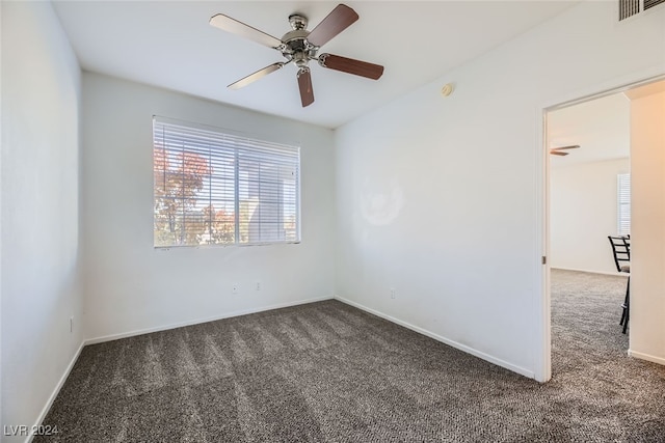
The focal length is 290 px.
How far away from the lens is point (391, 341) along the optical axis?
2986mm

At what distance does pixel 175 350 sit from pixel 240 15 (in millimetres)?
2980

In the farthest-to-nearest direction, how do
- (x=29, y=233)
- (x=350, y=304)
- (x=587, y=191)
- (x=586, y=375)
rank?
(x=587, y=191)
(x=350, y=304)
(x=586, y=375)
(x=29, y=233)

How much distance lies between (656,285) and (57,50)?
5234 mm

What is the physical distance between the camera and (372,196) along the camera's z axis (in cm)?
393

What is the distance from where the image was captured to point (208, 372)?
238 centimetres

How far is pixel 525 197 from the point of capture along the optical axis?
2309mm

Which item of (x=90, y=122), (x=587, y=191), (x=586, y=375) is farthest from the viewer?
(x=587, y=191)

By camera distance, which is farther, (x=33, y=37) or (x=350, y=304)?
(x=350, y=304)

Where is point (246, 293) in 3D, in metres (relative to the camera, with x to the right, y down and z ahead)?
(-1.15, 0.96, 3.88)

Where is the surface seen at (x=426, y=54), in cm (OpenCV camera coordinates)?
(84, -150, 257)

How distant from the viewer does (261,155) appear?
4043mm

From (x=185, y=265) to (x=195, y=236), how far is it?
1.19 feet

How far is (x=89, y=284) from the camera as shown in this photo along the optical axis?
9.61ft

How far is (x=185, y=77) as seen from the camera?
2967 mm

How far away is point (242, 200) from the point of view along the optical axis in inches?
152

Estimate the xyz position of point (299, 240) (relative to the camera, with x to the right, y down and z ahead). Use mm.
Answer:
(-495, 283, 4352)

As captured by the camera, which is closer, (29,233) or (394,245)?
(29,233)

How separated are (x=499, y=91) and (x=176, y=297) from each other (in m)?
3.96

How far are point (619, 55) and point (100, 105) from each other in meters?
4.39

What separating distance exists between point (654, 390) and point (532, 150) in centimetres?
194

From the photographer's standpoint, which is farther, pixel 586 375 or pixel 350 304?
pixel 350 304

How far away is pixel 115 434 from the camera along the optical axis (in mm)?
1695
